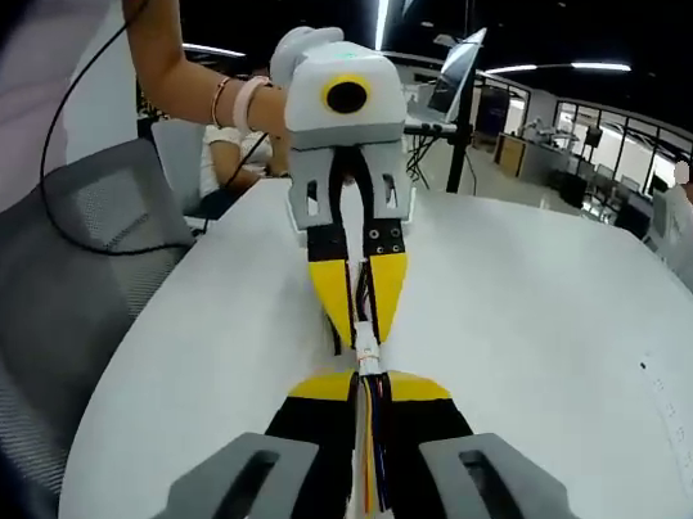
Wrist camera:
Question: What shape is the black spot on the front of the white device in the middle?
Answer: It is round, with a yellow ring around it.

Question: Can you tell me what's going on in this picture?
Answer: In an office-like room, two grippers with yellow-tipped fingers meet over a white table, holding a small white connector with thin coloured wires, while a person's arm reaches in behind.

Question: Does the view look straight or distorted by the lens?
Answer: Distorted, with a wide-angle fisheye look.

Question: What's the distance from my viewpoint to the table at [561, 326]? Report lengths in centimeters. Return JSON.
Answer: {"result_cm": 23.4}

Question: Looking at this photo, what's the depth of point [160, 404]? Report lengths in centimeters. Return JSON.
Answer: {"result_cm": 15.1}

